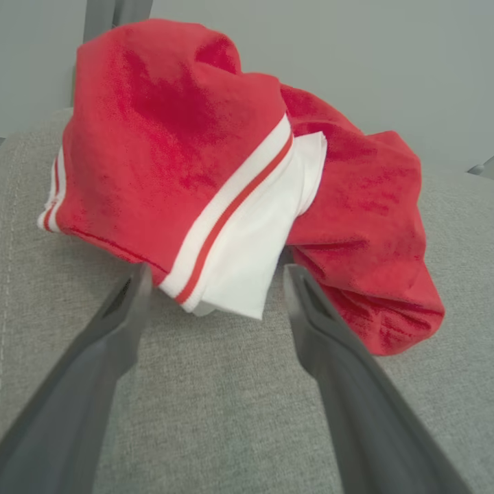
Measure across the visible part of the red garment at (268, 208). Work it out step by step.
True size ≈ 21.3 cm
Edges: (74, 98), (442, 307)
Size in pixels = √((442 - 74)² + (307 - 98)²) = 423 px
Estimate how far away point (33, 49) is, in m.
0.45
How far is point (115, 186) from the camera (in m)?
0.14
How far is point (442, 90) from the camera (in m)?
0.65
